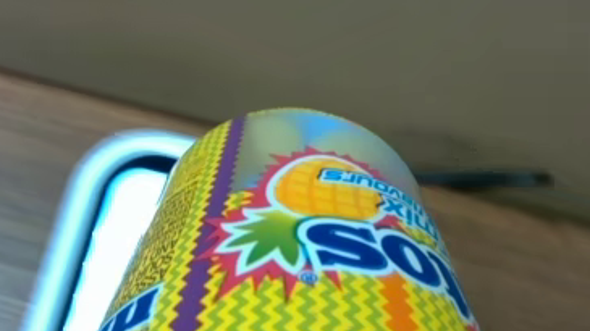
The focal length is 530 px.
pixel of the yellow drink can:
(312, 283)
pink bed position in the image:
not in frame
